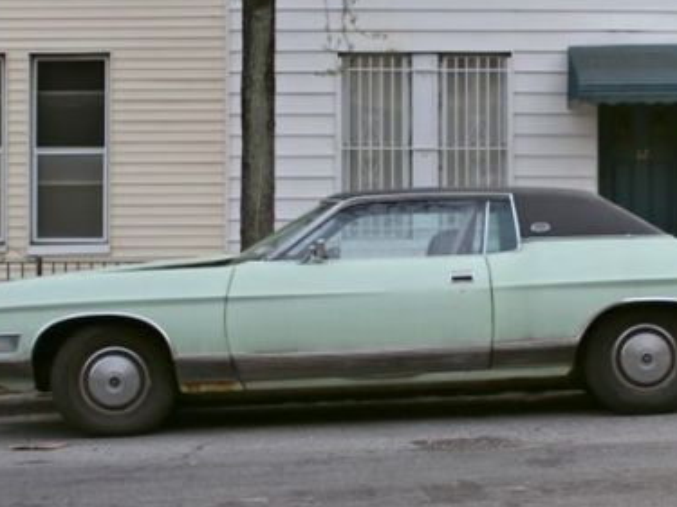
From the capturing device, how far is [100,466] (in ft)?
24.7

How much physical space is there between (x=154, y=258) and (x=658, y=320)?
6368mm

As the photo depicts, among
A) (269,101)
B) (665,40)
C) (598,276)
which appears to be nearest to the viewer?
(598,276)

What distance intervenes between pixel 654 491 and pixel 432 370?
2173 mm

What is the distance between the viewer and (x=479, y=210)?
27.9 ft

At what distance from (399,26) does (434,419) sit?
18.1 feet

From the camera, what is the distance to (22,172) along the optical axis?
1342 centimetres

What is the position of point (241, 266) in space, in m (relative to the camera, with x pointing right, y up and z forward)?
(-0.63, -0.08, 8.30)

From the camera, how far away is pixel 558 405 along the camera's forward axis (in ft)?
30.2

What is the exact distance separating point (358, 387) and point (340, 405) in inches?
44.6

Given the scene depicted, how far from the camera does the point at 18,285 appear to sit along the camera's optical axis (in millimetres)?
8310

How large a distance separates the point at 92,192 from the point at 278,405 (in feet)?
15.8

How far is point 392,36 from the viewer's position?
13117 millimetres

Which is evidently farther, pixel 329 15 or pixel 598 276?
pixel 329 15

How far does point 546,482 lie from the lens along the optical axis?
6654 millimetres

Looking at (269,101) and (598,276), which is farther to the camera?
(269,101)

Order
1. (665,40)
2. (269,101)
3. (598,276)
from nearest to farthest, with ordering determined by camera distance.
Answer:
(598,276)
(269,101)
(665,40)

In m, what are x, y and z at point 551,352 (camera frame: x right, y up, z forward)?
(1.38, -0.65, 8.27)

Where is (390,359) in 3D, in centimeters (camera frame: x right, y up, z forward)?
(33, -68, 820)

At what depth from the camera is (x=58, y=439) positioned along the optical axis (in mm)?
8550

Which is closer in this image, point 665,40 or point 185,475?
point 185,475

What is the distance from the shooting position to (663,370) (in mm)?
8396

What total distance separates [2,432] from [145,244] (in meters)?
4.53
